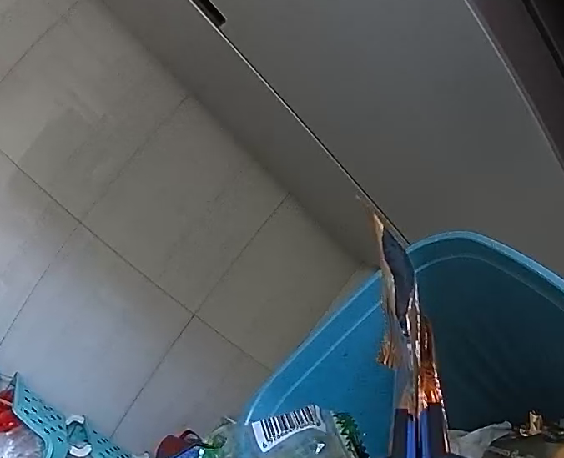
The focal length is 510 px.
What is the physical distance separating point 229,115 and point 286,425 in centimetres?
109.7

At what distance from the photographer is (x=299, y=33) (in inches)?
27.53

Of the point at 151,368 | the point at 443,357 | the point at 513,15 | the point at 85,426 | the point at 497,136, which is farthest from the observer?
the point at 151,368

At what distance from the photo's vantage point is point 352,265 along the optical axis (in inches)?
60.81

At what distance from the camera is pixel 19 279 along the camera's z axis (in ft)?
3.884

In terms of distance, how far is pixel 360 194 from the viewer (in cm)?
105.1

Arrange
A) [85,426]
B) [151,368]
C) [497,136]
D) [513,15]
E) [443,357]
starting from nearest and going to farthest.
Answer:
[443,357] < [513,15] < [497,136] < [85,426] < [151,368]

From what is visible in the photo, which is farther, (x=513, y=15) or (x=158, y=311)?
(x=158, y=311)

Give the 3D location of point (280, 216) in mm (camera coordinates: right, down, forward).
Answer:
(-4, -35, 1438)

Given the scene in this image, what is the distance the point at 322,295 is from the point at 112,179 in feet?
2.301

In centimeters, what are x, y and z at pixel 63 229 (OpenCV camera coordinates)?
(-55.8, -1.3, 122.1)

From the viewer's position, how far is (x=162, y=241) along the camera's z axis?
132.6 cm

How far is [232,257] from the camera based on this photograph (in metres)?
1.403

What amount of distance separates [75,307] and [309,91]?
2.713 ft

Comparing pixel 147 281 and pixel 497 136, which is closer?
pixel 497 136

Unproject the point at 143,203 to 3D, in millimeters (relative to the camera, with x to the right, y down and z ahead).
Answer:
(-361, -72, 1293)

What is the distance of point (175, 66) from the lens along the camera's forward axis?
1179mm

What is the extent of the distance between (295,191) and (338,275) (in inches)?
12.64

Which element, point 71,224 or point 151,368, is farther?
point 151,368

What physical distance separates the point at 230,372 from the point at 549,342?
1302 millimetres

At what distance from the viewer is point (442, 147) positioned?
68.1 centimetres

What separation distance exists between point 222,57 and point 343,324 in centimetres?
77.9

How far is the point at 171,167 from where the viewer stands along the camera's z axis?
130.8 cm
